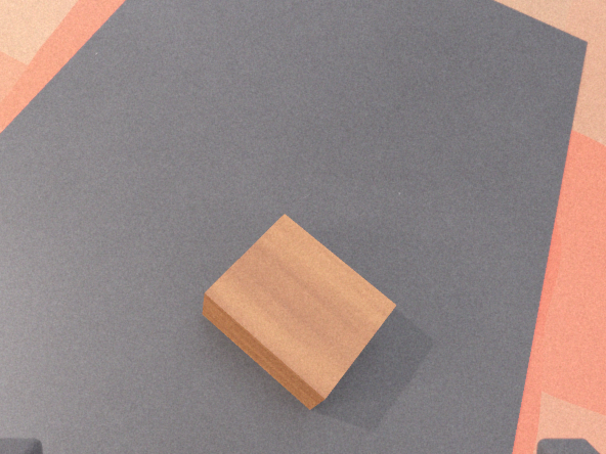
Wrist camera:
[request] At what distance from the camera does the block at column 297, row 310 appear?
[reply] About 17.7 centimeters from the camera.
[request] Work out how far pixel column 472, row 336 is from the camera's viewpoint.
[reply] The camera is 21.1 centimeters from pixel column 472, row 336.
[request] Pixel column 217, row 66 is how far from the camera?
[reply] 24.9 centimeters.
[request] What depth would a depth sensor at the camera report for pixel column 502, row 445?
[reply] 19.3 centimeters.
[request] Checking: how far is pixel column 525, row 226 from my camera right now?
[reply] Estimated at 24.2 centimeters.
